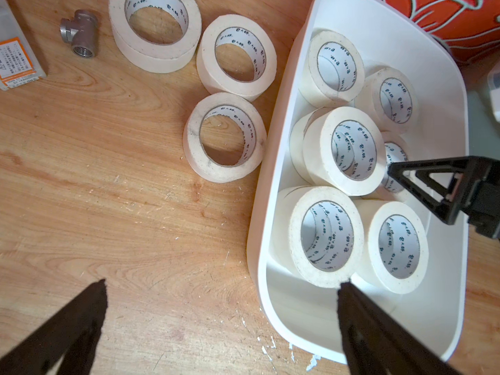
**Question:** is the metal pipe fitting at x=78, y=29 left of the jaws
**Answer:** Yes.

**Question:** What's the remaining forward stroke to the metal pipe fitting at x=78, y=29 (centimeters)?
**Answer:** 25.5 cm.

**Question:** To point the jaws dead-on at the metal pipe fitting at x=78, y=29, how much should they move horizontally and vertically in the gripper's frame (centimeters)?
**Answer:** 16.9 cm to the left, 9.7 cm up.

